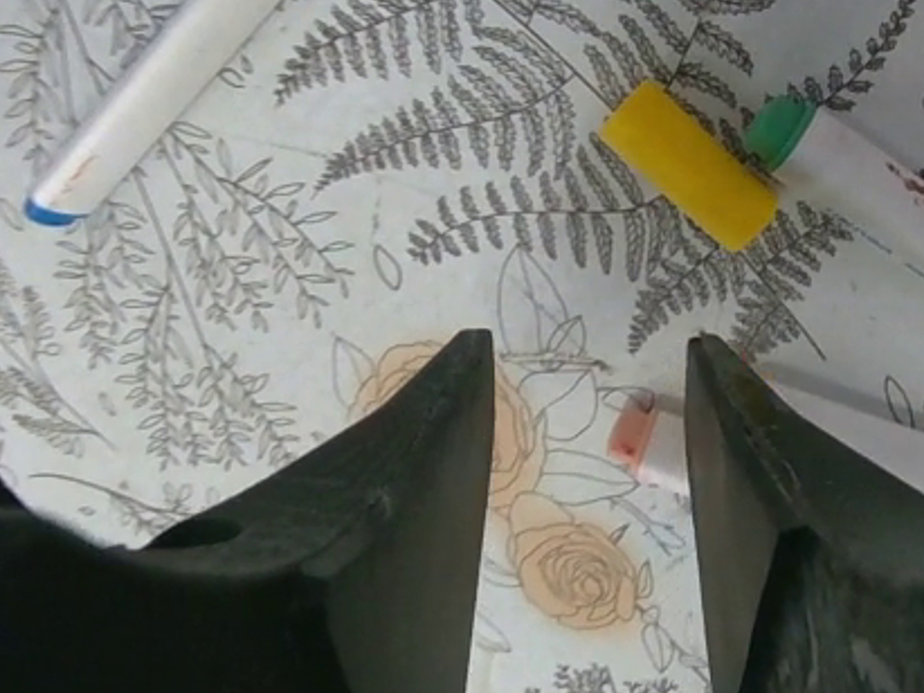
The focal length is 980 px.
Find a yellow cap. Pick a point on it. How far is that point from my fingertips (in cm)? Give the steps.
Where the fingertips would meet: pixel (587, 348), depth: about 14.9 cm
Yellow cap: pixel (653, 133), depth: about 15.9 cm
Forward = object depth - fingertip depth = 15.9 - 14.9 = 1.0 cm
Right of the fingertips: about 1.1 cm
Down from the fingertips: about -3.4 cm
Total distance = sqrt(forward^2 + right^2 + down^2) = sqrt(1.0^2 + 1.1^2 + (-3.4)^2) = 3.7 cm
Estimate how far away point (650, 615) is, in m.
0.201
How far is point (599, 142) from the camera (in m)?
0.170
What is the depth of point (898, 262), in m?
0.162
